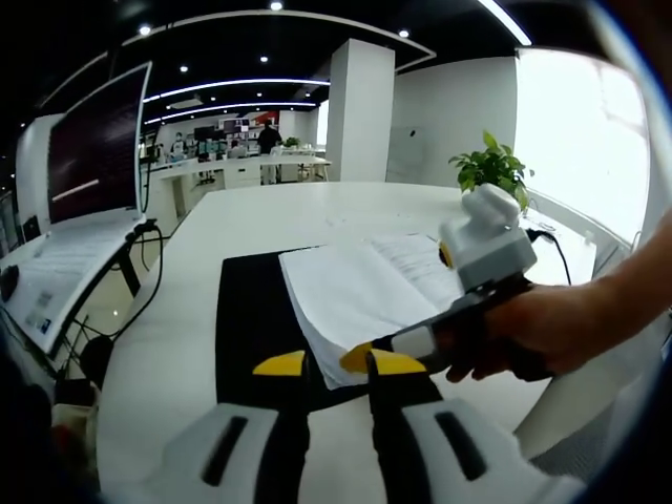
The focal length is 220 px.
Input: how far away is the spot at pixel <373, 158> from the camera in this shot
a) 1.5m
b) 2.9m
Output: b) 2.9m
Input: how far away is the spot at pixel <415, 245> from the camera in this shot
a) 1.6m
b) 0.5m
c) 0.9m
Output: b) 0.5m
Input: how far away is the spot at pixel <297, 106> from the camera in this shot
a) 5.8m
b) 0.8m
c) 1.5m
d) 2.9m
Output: a) 5.8m
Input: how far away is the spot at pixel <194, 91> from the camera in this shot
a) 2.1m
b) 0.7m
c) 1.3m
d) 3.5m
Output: d) 3.5m
